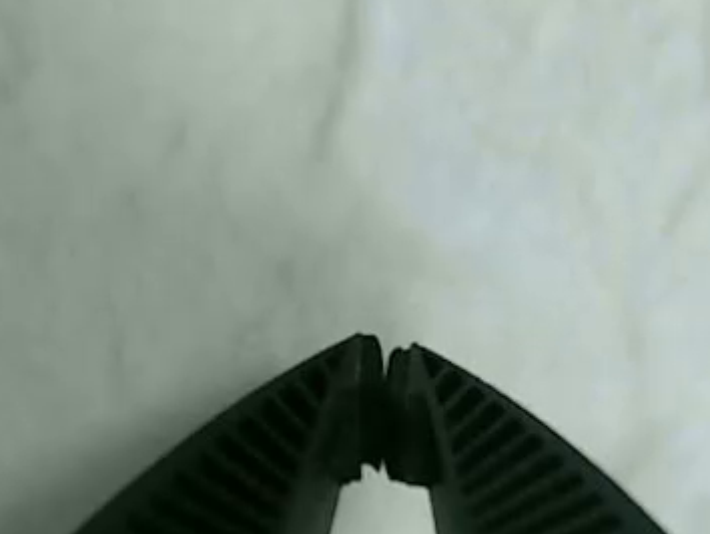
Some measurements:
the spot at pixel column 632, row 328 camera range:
14.0 centimeters.
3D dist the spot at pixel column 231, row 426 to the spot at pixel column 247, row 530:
1.9 centimeters.
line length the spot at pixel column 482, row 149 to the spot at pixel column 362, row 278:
2.8 centimeters.
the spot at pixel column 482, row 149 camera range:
14.1 centimeters.
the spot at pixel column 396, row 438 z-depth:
12.5 centimeters.
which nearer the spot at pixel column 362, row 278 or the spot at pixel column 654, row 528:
The spot at pixel column 654, row 528.
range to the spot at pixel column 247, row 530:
9.7 centimeters.
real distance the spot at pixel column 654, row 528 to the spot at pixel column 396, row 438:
4.1 centimeters.
